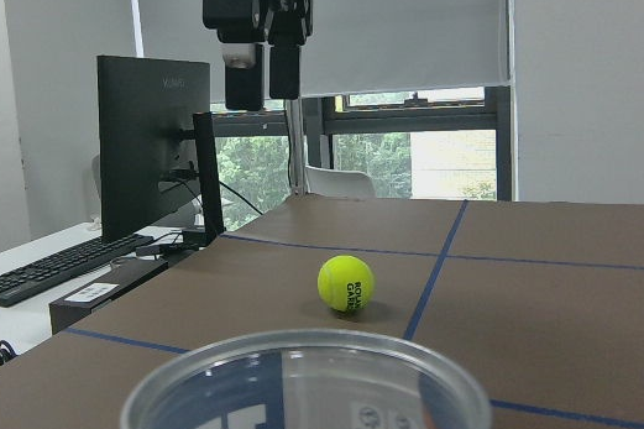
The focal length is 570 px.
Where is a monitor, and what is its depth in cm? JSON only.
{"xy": [153, 145], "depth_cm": 111.0}
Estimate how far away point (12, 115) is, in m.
2.185
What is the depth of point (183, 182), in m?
1.230
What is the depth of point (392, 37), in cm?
246.5
